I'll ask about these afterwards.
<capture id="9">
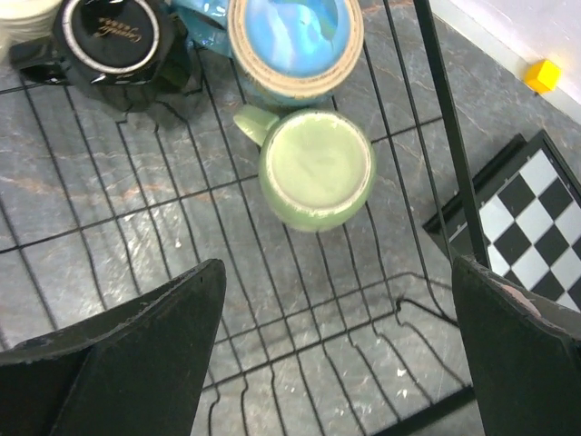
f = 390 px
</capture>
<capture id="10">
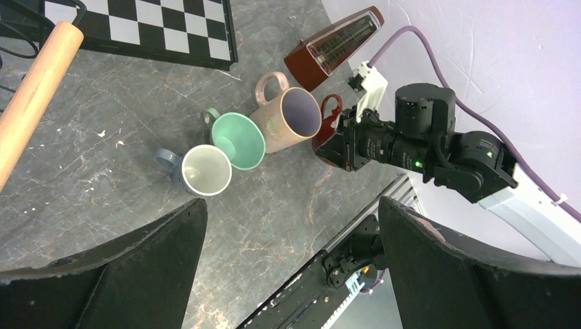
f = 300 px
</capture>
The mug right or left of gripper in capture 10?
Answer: left
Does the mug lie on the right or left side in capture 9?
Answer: left
